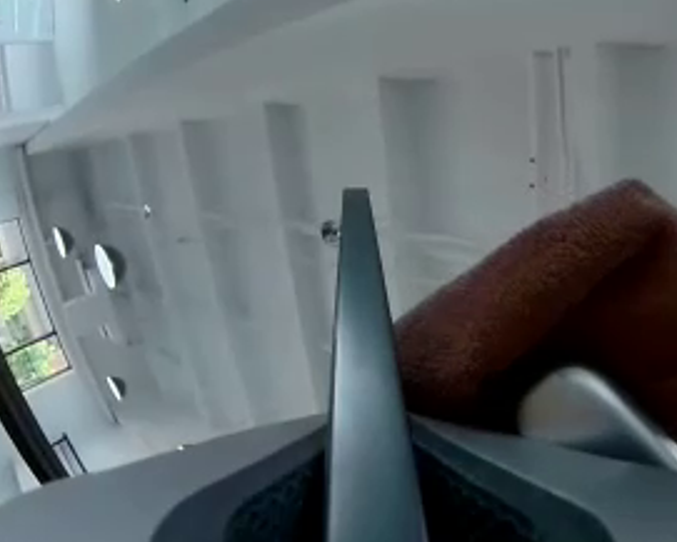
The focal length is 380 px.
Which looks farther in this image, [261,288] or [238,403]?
[238,403]

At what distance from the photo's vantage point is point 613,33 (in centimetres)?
137.0

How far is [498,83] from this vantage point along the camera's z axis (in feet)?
7.206

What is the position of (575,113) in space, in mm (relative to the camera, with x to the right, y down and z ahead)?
(1363, -889, 1827)

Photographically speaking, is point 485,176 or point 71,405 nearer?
point 485,176

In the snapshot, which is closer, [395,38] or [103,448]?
[395,38]

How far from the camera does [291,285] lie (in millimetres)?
4301

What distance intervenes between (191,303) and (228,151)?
259.8 centimetres

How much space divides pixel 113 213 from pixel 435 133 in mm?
6131

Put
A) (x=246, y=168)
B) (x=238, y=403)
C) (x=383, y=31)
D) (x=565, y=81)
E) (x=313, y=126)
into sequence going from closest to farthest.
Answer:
(x=383, y=31), (x=565, y=81), (x=313, y=126), (x=246, y=168), (x=238, y=403)

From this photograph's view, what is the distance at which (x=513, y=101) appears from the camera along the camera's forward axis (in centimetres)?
216.4

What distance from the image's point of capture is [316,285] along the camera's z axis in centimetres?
428.3

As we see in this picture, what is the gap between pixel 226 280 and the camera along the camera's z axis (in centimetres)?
502.1

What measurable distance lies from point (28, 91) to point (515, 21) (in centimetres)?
614.2

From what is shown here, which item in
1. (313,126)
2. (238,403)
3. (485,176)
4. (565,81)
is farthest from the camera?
(238,403)

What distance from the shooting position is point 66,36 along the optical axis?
13.812ft

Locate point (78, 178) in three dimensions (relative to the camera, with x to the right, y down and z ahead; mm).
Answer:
(-4990, -1650, 6448)

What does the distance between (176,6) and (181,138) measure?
177.7 cm

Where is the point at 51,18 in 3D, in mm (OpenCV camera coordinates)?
(-4254, -3489, 4114)

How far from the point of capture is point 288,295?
439.9cm

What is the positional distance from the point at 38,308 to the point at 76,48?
4.970m

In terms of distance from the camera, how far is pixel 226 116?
4.056 m

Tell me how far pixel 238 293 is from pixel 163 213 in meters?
1.668
